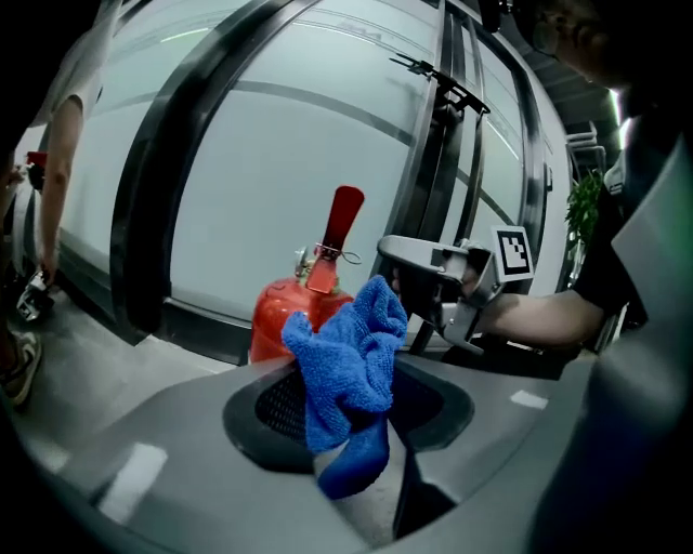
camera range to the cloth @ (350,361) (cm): 9
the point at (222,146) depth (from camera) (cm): 31
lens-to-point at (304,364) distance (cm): 9
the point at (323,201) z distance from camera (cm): 42
